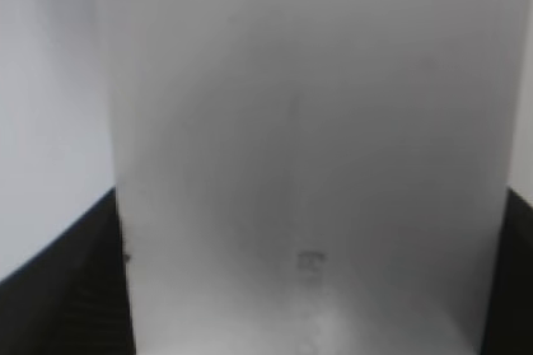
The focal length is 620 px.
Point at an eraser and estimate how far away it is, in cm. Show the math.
Location: (309, 126)
Opposite edges: (113, 146), (510, 146)
Size in pixels = 510 - 113 = 397 px
Real size ≈ 6.1 cm
Distance from the camera = focal length * real size / size in pixels = 620 * 6.1 / 397 = 9.5 cm
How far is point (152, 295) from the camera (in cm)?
10.4
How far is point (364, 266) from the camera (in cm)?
10.2
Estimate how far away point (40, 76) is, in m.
0.145
